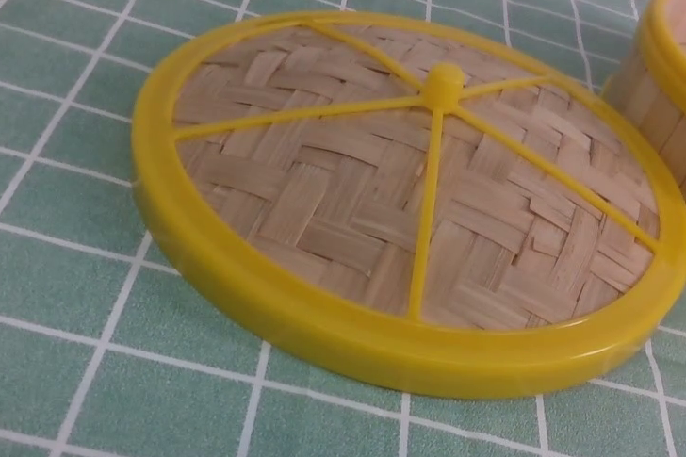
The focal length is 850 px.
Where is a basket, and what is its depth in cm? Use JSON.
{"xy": [414, 207], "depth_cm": 28.5}
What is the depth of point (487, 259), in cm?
28.2
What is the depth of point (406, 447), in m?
0.255
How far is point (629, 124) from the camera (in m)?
0.371
